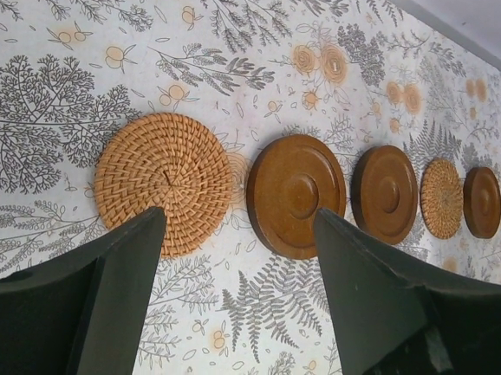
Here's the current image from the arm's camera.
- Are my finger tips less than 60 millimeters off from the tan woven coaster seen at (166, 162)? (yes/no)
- No.
